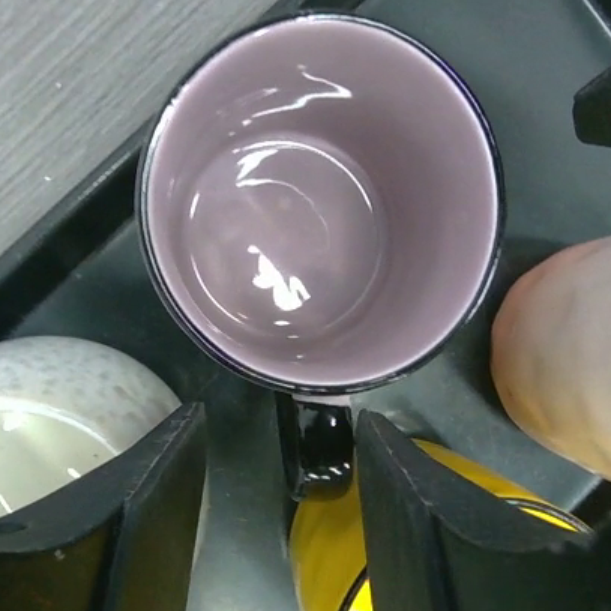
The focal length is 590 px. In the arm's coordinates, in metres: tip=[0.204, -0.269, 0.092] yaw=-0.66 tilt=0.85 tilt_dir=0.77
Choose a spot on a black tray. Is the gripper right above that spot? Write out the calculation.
Black tray: pixel (524, 47)
Spot straight below the gripper: (250, 386)
Offset right in the image ≈ 0.106 m
Offset up in the image ≈ 0.132 m
Image right, in the arm's axes = (cos(yaw), sin(yaw)) = (cos(-0.66), sin(-0.66)) = (0.790, -0.613)
Image up, in the arm's axes = (-sin(yaw), cos(yaw)) = (0.613, 0.790)
Move = offset right × image right + offset up × image up = 0.106 × (0.790, -0.613) + 0.132 × (0.613, 0.790) = (0.165, 0.039) m
New position = tip + move = (0.204, -0.269) + (0.165, 0.039) = (0.369, -0.230) m
Distance to move = √(0.165² + 0.039²) = 0.170 m
Lined up (within 0.02 m)? 0.170 ≥ 0.02, so no
